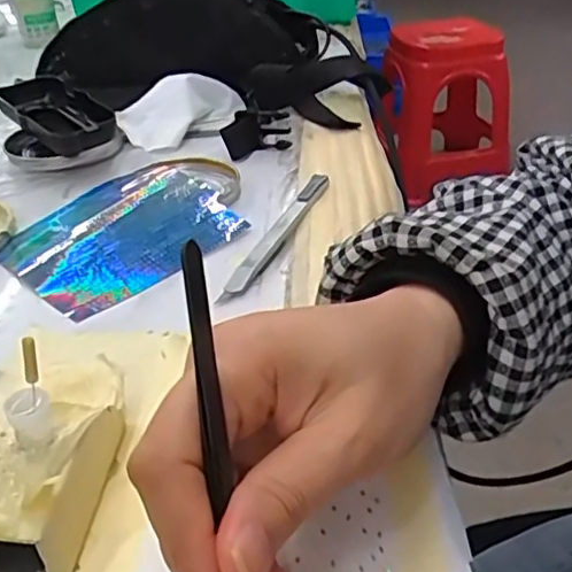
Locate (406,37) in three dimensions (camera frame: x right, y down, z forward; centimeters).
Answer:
(35.9, -74.3, 200.0)

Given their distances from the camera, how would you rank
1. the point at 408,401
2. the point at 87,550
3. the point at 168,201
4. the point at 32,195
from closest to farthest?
the point at 408,401, the point at 87,550, the point at 168,201, the point at 32,195

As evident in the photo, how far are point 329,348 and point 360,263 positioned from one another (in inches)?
3.36

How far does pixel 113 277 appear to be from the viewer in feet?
1.231

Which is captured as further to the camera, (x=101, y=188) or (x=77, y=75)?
(x=77, y=75)

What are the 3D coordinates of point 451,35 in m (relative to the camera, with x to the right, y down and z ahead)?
(0.498, -0.753, 2.006)

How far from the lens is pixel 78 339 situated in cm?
33.3

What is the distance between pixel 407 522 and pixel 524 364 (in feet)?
0.236

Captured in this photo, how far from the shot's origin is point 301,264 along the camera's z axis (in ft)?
1.223

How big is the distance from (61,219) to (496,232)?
274mm

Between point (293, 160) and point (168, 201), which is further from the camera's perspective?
point (293, 160)

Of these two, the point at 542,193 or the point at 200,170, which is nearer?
the point at 542,193

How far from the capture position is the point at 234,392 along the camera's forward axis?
18.3 centimetres

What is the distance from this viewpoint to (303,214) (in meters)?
0.409

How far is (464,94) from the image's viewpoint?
220.4 centimetres

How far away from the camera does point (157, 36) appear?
71.7 cm

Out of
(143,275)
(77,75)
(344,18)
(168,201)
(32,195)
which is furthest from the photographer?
(344,18)

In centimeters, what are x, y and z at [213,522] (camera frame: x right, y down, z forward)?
(-1.8, 5.9, 16.9)

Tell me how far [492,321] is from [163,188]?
25.1 centimetres

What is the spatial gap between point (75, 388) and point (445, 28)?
2027 mm

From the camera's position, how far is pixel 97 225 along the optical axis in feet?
1.356

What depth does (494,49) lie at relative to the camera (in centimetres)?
200.5

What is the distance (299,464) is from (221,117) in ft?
1.463
